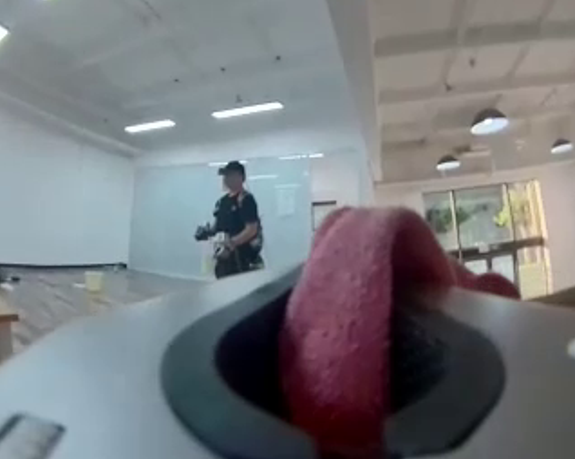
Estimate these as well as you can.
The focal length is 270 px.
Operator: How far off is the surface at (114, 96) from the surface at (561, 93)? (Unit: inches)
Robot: 396.6 in
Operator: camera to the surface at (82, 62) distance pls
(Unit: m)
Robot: 3.508 m
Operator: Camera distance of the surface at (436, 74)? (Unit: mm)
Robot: 3862 mm
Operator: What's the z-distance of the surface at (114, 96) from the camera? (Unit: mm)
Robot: 4817 mm
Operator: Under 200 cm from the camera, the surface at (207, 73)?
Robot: no
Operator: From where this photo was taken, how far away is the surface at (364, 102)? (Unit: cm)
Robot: 213.2 cm
